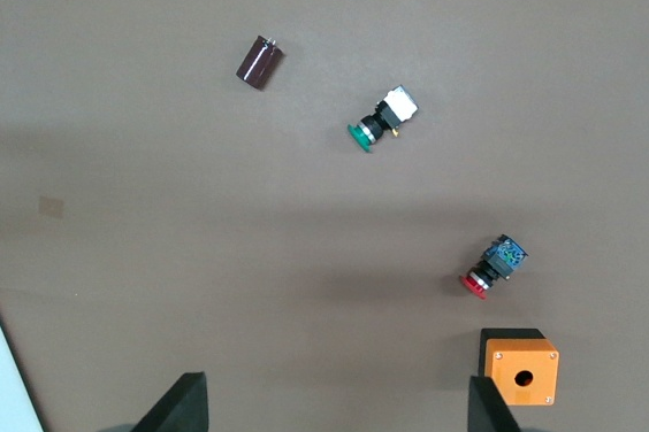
Am I, at my fingertips, closer than 100cm to the orange box @ (x=522, y=369)?
Answer: Yes.
